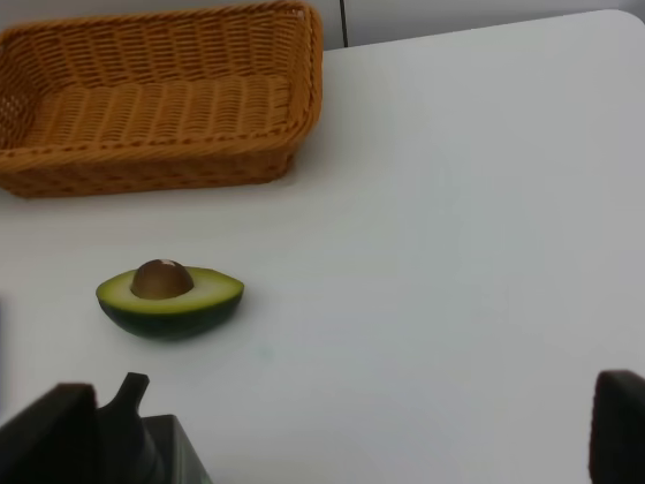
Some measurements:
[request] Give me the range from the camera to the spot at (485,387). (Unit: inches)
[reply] 16.3 in
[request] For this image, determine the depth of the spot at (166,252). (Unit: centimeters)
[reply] 51.6 cm
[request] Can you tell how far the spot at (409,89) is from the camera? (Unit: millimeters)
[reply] 620 mm
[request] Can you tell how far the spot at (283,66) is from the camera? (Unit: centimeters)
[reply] 63.5 cm
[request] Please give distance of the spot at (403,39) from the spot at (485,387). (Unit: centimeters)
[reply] 38.4 cm
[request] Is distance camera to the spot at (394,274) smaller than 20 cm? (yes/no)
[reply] no
